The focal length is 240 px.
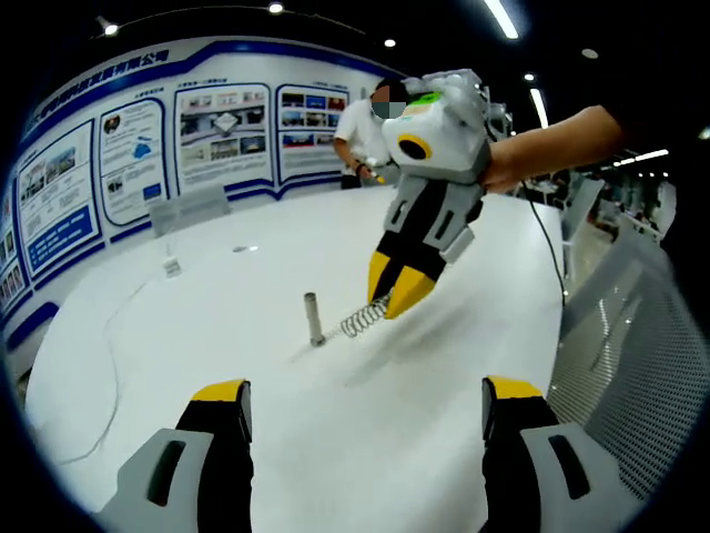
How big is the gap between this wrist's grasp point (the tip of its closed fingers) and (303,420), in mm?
84

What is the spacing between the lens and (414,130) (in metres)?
0.137

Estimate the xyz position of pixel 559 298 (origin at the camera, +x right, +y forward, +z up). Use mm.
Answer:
(314, 275, -41)

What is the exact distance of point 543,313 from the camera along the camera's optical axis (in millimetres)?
249

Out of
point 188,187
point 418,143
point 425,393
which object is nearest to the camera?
point 418,143

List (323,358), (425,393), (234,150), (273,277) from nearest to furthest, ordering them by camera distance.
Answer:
(425,393) < (323,358) < (273,277) < (234,150)

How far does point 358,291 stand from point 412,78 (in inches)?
110.35

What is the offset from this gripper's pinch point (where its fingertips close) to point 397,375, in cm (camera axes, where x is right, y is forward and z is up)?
(2.8, 7.8, -3.4)

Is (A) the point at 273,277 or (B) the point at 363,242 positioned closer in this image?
(A) the point at 273,277

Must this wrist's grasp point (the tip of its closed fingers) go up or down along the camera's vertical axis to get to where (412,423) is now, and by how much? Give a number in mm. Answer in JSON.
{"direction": "down", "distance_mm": 56}

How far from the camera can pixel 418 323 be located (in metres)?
0.257

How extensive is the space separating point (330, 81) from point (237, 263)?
268.5 centimetres

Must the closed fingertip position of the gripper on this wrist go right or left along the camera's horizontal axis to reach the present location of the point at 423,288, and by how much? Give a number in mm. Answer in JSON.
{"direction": "right", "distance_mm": 43}

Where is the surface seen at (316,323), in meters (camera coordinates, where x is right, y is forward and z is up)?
(-0.044, 0.221, -0.050)

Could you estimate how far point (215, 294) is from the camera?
0.319 meters

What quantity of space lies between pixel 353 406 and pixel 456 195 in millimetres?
187

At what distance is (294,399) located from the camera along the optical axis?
171mm

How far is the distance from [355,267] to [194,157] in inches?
80.11

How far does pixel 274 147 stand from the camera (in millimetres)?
1958

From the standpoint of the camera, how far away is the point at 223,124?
59.79 inches

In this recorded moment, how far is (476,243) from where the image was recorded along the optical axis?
1.602 ft

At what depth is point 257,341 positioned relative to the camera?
0.234 metres

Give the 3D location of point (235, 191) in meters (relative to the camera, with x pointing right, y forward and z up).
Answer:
(-1.175, 1.863, 0.748)

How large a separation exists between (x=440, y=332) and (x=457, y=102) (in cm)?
21.9

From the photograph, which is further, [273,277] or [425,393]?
[273,277]

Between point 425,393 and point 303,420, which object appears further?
point 425,393

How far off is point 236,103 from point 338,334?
2333mm
